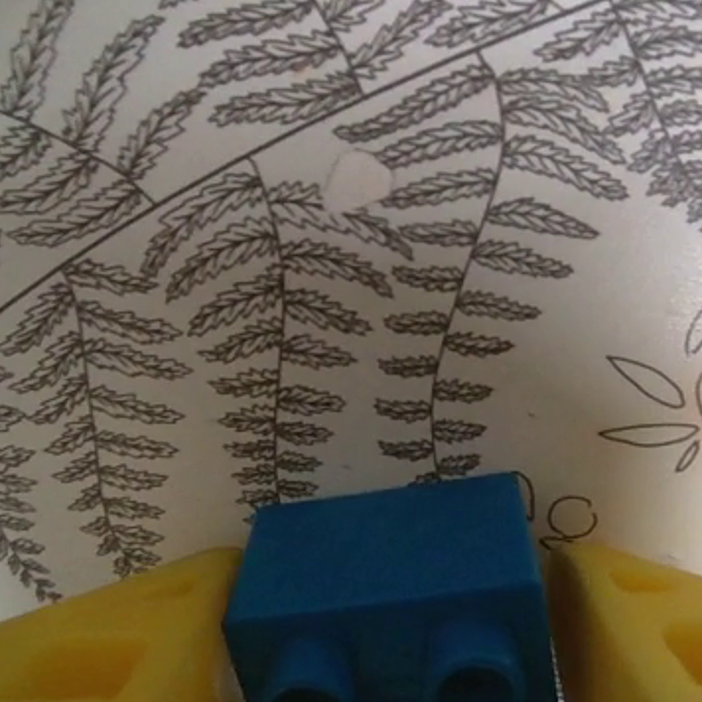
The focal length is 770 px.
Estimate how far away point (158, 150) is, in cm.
7.9
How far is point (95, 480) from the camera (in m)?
0.092
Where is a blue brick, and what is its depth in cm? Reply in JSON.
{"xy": [389, 612], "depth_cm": 7.5}
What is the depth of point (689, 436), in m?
0.087
